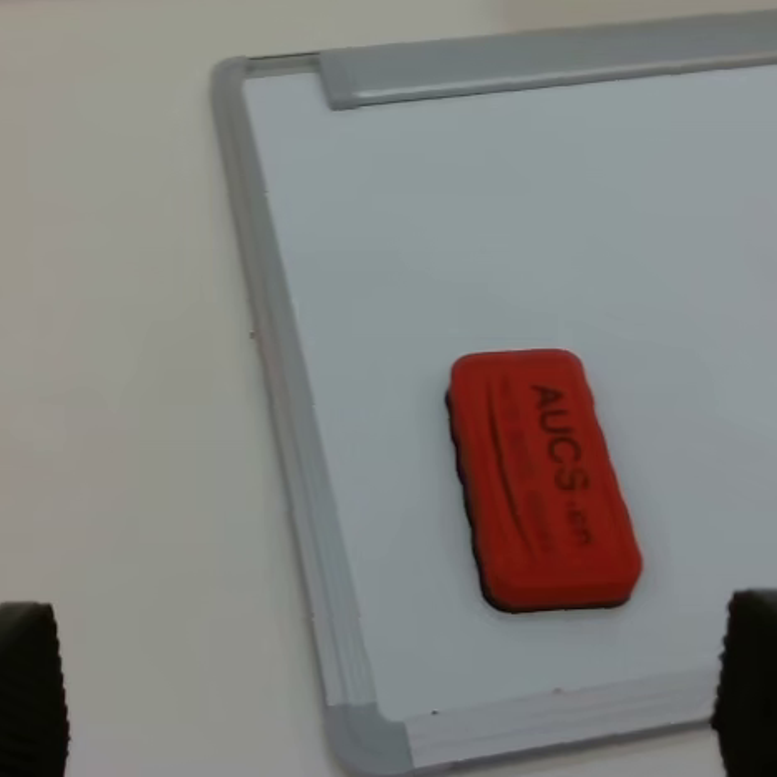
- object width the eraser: 6.0 cm
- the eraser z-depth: 39.3 cm
